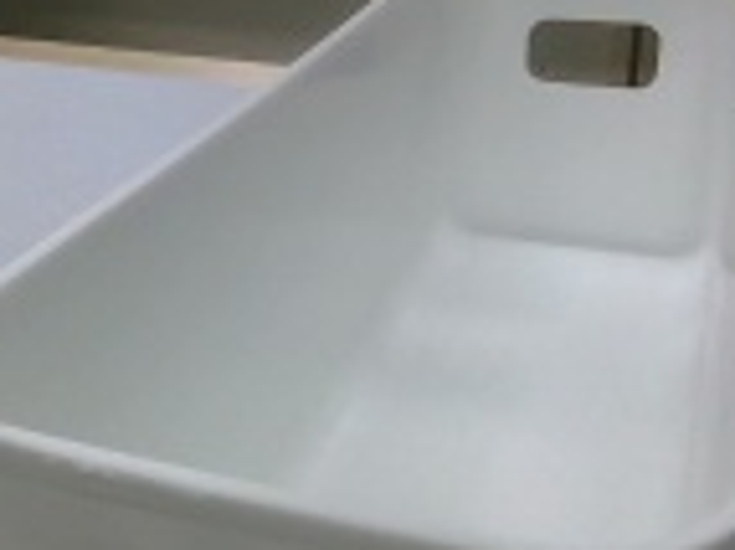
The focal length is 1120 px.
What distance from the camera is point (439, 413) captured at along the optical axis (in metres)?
0.295

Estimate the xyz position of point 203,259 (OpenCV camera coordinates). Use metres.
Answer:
(-0.031, -0.003, 0.208)

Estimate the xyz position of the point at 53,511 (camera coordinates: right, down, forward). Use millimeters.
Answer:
(-35, 26, 123)

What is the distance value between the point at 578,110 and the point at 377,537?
278mm

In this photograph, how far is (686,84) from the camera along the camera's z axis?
0.358 m

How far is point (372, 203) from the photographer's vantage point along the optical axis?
1.014ft

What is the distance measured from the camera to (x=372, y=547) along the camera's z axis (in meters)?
0.111

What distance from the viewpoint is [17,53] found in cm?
65.7

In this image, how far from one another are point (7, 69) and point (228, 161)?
401 mm

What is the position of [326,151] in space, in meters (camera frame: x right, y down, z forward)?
(-0.010, -0.029, 0.264)

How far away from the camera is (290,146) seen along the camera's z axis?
242mm

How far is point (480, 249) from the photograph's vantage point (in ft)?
1.245

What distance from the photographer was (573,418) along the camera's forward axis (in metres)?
0.293

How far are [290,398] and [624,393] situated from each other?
0.093 metres

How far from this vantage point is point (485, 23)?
36.3 centimetres
